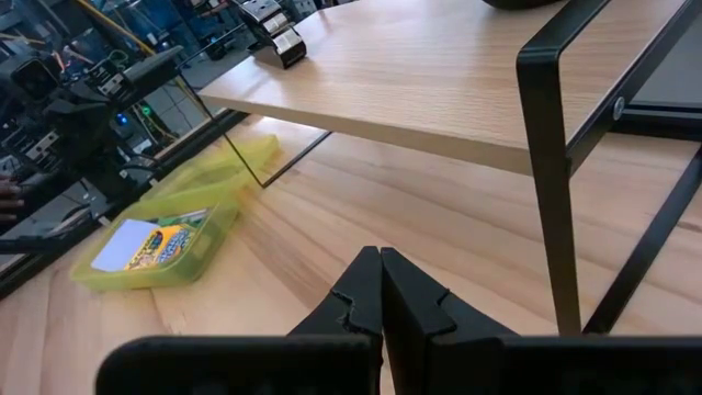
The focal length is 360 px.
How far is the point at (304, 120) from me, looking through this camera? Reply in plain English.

The point at (304, 120) has a depth from the camera of 0.225m.

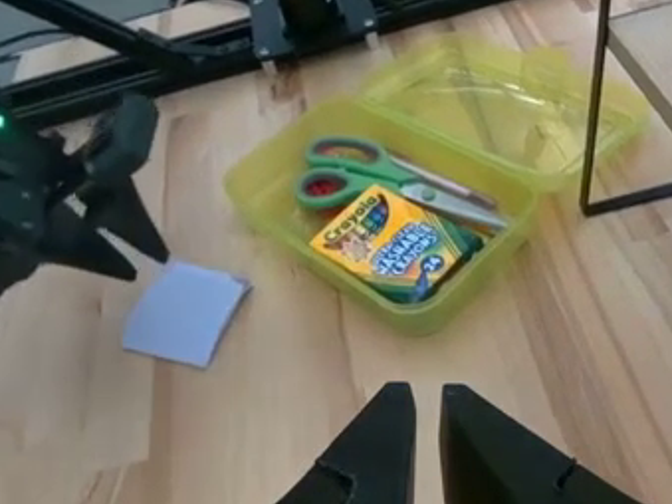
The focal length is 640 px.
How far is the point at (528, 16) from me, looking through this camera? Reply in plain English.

The point at (528, 16) has a depth from the camera of 0.645m.

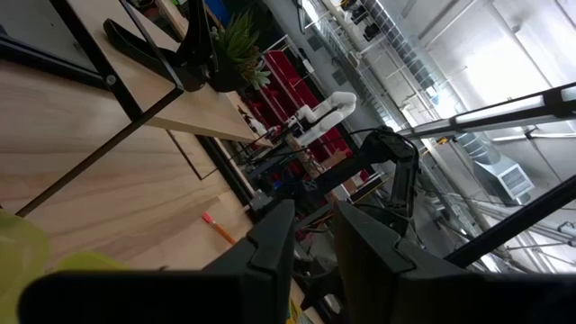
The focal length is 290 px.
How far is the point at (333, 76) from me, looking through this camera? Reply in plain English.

The point at (333, 76) has a depth from the camera of 4.268m.

